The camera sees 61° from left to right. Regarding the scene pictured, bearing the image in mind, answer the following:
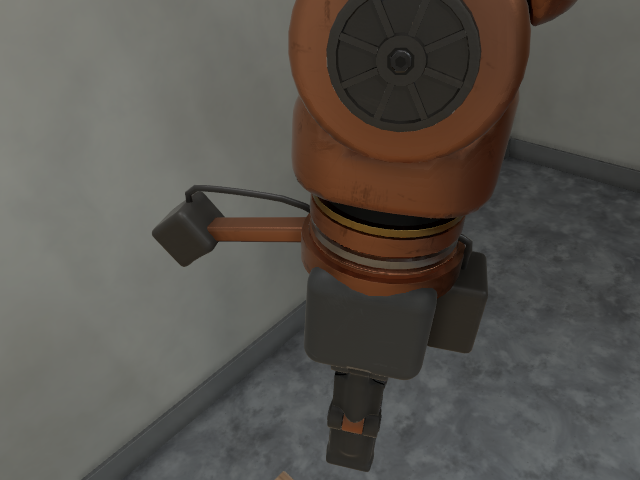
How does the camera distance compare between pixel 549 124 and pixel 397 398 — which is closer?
pixel 397 398

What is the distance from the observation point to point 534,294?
157.9 centimetres

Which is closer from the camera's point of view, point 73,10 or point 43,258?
point 73,10

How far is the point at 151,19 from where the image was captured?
3.079 feet

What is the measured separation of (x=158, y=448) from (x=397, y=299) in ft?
4.203

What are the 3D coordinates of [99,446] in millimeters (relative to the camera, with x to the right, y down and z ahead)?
(-484, 453, 1197)

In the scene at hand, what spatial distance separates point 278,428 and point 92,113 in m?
0.834

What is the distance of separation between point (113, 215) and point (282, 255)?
497 mm

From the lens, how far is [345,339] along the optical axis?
22.3 cm

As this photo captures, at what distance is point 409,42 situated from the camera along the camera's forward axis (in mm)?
146

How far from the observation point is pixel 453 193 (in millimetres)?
184

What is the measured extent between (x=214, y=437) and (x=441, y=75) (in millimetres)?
1322

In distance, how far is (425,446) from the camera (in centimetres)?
124.4

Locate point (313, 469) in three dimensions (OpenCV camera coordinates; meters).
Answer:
(-0.015, 0.518, 1.232)

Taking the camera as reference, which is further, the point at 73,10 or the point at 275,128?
the point at 275,128

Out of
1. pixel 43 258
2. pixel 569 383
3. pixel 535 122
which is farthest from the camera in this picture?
pixel 535 122

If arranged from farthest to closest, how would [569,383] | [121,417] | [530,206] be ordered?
1. [530,206]
2. [569,383]
3. [121,417]

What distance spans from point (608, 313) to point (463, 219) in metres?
1.488

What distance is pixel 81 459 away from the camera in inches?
46.19

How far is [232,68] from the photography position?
109.5 cm

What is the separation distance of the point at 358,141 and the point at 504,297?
1522 mm

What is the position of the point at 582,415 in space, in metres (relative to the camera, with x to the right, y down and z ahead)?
(0.606, 0.405, 1.259)

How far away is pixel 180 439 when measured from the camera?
4.379 ft
